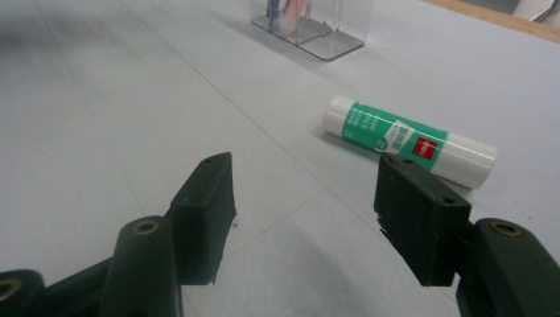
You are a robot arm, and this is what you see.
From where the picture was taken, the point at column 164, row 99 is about 23.5 centimetres away.
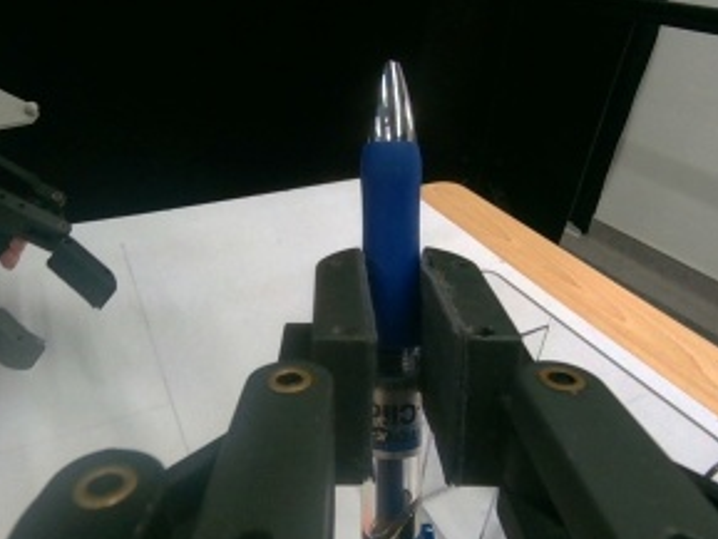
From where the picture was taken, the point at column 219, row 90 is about 109.2 centimetres away.
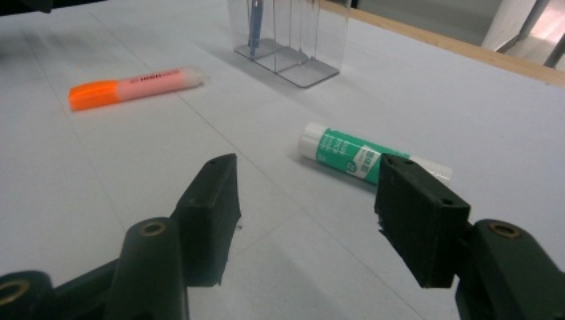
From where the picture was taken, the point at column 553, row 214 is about 18.0 centimetres away.
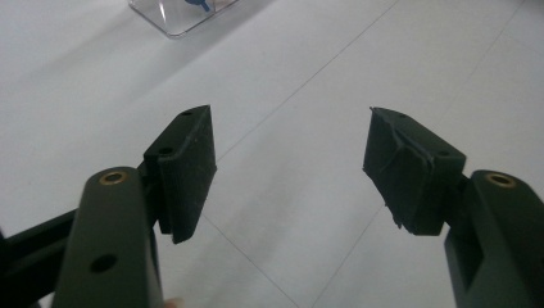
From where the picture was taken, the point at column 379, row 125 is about 10.3 centimetres away.
